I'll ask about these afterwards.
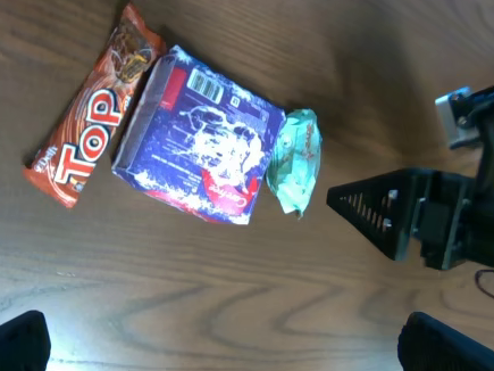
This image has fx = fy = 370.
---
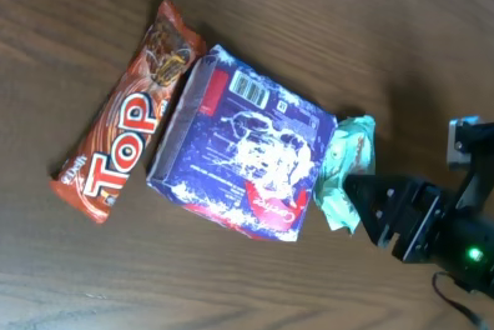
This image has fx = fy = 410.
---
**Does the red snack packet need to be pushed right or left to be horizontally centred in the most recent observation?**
right

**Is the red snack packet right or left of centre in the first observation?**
left

